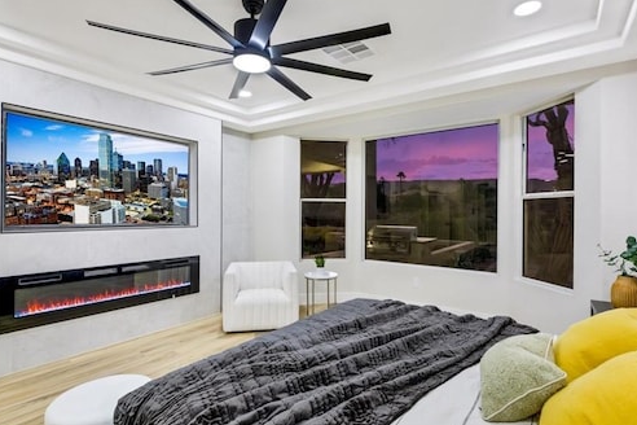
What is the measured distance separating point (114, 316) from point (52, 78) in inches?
94.9

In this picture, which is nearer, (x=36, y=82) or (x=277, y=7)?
(x=277, y=7)

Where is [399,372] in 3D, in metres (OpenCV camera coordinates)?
(0.37, 0.72, 1.66)

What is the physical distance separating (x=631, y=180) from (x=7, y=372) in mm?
5460

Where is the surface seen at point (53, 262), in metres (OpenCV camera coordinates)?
(-2.47, 0.47, 3.49)

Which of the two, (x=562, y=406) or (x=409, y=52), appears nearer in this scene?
(x=562, y=406)

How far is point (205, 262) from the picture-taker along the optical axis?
4.84 m

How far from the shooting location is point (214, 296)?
4926 millimetres

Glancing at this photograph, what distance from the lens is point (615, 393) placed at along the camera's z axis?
0.99 meters

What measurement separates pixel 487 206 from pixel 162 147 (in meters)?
4.10

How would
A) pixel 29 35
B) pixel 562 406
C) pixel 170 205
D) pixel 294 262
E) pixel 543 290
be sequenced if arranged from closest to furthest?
pixel 562 406, pixel 29 35, pixel 543 290, pixel 170 205, pixel 294 262

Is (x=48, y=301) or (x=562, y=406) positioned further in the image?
(x=48, y=301)

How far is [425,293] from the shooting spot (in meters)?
5.07

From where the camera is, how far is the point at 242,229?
554 cm

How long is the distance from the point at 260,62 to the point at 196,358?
267 centimetres

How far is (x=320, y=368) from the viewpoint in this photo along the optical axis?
64.3 inches

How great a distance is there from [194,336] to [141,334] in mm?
601

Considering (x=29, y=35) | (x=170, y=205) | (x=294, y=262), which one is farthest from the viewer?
(x=294, y=262)

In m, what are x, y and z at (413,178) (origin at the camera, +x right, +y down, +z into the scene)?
(1.38, -0.49, 5.29)

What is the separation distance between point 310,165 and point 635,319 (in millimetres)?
4674

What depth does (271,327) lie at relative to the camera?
4172mm

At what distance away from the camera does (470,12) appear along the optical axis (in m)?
2.68

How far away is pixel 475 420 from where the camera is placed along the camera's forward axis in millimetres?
1313
